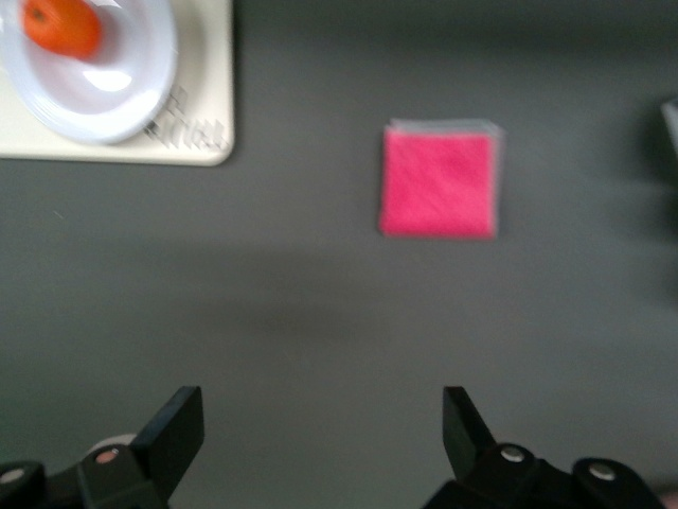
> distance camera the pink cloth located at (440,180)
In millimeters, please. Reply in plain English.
The pink cloth located at (440,180) sits 443 mm from the camera.
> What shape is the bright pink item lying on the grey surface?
Roughly square
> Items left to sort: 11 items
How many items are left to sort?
11 items
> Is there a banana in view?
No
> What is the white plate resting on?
A cream tray
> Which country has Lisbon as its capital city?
Portugal
